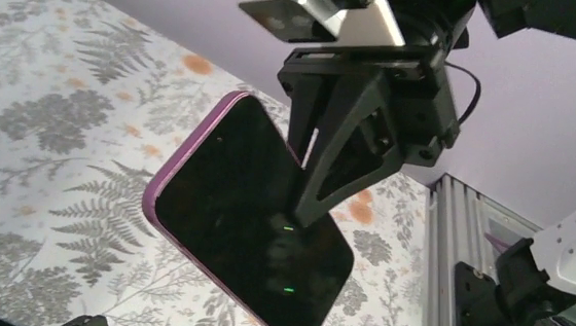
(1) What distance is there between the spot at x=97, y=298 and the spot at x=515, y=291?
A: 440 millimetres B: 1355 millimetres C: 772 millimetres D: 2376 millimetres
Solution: A
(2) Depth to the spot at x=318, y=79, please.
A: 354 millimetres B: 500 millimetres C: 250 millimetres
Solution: C
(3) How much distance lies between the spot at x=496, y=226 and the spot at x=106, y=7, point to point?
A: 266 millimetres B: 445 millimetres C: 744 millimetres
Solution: C
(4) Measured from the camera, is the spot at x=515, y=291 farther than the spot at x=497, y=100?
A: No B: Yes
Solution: A
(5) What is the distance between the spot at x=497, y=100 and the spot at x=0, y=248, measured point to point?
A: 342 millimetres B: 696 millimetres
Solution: B
